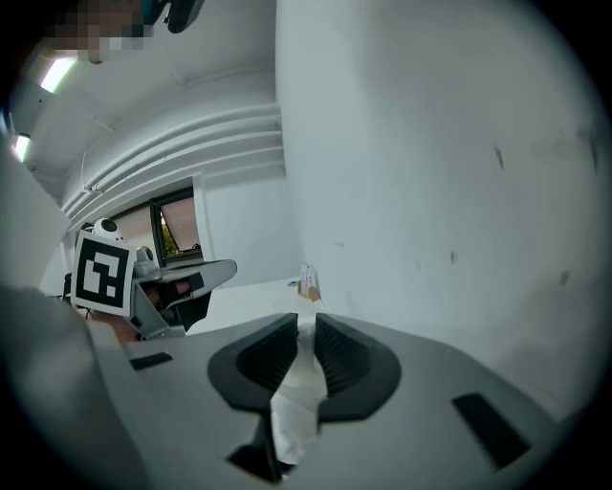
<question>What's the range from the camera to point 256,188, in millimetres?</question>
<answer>~1321 millimetres</answer>
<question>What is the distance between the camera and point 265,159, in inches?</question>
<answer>~52.6 inches</answer>
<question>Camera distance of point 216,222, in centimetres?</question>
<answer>~122.9 centimetres</answer>
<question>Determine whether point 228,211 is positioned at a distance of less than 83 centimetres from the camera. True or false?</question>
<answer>False</answer>
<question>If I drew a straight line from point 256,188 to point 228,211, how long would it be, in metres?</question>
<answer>~0.360 metres</answer>
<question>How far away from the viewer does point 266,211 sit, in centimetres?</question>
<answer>~134.4 centimetres</answer>
